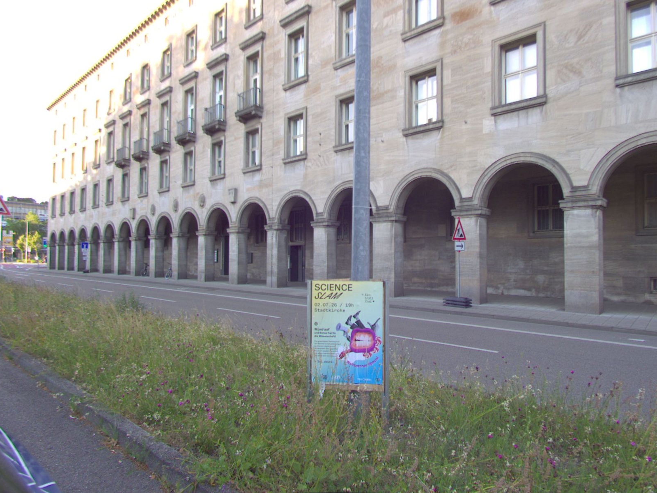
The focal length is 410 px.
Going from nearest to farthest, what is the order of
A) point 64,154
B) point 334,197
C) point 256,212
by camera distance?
1. point 334,197
2. point 256,212
3. point 64,154

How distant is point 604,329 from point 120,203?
36.8 meters

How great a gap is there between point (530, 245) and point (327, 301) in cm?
847

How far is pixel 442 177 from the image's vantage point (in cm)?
1518

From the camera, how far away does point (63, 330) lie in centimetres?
671

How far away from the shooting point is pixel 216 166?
26.6m

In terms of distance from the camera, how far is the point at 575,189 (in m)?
12.2

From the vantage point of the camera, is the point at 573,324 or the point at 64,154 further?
the point at 64,154

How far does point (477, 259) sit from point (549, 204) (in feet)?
14.8

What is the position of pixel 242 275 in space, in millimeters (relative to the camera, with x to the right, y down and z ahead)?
(-5104, 1638, 24417)

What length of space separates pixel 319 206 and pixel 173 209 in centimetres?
1451

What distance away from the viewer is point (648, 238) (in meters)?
13.7

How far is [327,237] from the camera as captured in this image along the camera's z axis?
19.4 metres

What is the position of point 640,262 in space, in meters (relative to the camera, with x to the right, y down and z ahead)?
(10.77, 0.54, 13.87)

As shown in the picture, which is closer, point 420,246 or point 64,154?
point 420,246

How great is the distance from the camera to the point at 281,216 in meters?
21.9

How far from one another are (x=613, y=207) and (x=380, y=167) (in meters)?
8.69

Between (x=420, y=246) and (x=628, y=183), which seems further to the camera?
(x=420, y=246)

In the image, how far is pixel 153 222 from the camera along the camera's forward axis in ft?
105

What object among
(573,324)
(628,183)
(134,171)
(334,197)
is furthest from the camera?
(134,171)

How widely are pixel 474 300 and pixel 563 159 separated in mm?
5244

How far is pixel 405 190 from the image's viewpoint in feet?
54.6

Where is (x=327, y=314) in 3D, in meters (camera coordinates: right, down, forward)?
(-0.04, 2.00, 12.32)
